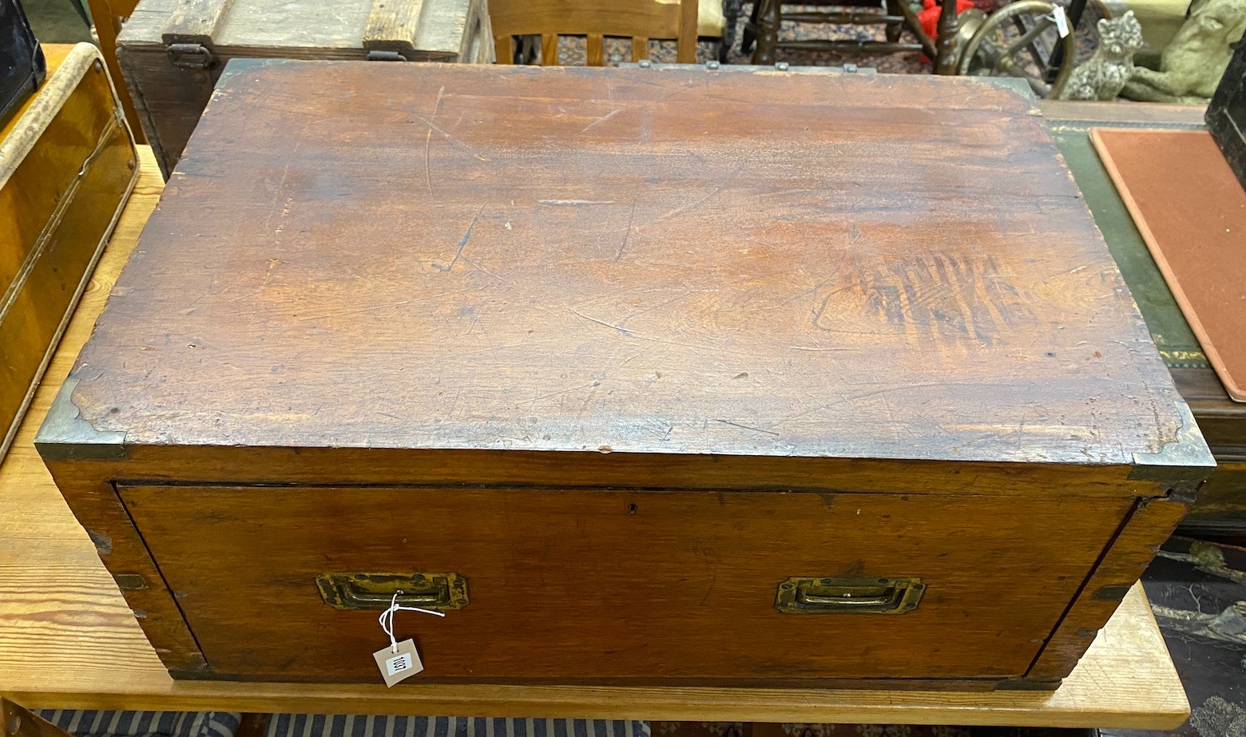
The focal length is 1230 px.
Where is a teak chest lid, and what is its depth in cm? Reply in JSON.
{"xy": [625, 271], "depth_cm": 106.3}
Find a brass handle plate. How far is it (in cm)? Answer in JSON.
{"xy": [389, 585], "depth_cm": 104.1}
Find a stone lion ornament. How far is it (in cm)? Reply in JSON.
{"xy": [1107, 61], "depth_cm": 230.7}
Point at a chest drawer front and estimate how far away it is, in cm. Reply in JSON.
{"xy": [627, 576], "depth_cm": 103.4}
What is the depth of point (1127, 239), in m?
1.43
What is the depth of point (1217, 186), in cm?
148.9
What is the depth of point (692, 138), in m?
1.20
